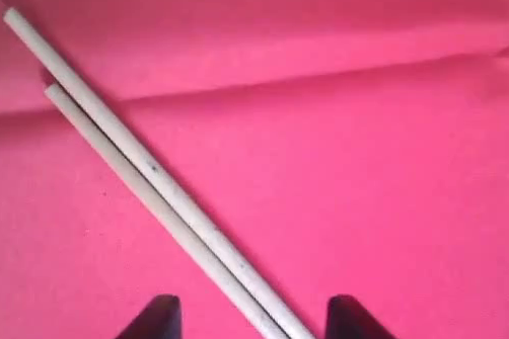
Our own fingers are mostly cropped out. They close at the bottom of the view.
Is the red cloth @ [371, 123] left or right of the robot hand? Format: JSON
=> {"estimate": "right"}
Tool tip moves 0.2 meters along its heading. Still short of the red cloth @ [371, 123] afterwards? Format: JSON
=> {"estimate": false}
